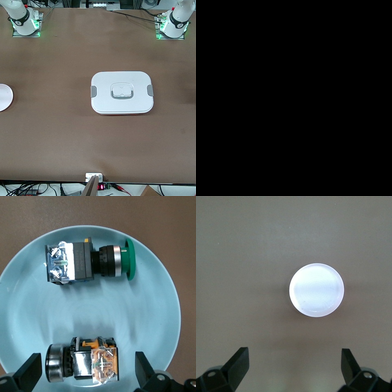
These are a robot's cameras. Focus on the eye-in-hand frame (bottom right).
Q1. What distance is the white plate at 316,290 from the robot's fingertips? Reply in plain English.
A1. Measured at the fingertips, my distance to the white plate at 316,290 is 0.391m.

